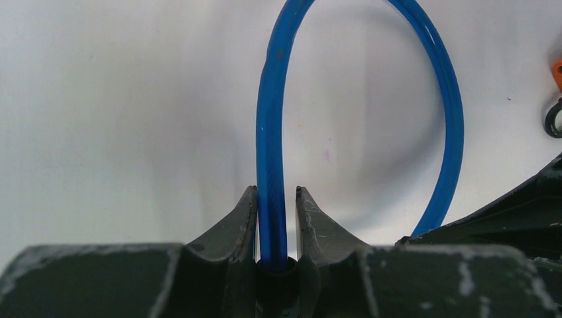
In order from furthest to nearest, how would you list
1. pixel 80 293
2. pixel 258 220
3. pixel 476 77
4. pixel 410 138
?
1. pixel 476 77
2. pixel 410 138
3. pixel 258 220
4. pixel 80 293

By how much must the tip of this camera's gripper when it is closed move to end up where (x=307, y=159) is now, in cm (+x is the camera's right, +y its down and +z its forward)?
(1.9, -1.8, 4.5)

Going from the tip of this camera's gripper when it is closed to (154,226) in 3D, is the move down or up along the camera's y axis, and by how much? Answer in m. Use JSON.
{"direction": "down", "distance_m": 0.021}

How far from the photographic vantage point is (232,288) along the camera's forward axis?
69mm

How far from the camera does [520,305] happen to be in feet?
0.10

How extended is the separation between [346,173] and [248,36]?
0.12 m

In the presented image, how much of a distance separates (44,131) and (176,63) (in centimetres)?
8.0

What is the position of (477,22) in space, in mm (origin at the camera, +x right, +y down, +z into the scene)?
(170, -119, 245)

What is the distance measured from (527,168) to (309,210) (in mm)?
253

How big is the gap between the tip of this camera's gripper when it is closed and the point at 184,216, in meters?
0.06

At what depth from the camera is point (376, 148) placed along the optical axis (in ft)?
0.69

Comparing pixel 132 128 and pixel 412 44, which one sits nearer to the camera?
pixel 132 128

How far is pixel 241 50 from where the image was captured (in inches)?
7.33

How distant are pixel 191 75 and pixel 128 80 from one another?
0.04 metres

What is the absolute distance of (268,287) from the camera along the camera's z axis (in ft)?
0.37

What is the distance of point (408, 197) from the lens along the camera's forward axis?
0.705ft

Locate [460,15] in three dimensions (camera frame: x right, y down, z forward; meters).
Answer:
(0.152, -0.123, 0.240)

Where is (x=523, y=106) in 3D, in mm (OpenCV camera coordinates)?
(217, -48, 254)

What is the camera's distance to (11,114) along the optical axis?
149mm

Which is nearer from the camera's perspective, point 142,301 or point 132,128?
point 142,301

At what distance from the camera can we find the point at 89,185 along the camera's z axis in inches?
6.20

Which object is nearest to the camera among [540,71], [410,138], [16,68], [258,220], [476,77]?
[258,220]

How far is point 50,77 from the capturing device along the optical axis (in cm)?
15.5

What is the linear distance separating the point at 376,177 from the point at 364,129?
36mm

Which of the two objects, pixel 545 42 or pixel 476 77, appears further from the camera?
pixel 545 42

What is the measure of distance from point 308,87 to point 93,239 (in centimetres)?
16.0

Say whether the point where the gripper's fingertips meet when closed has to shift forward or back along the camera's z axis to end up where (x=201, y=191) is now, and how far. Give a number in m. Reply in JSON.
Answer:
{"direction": "forward", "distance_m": 0.024}
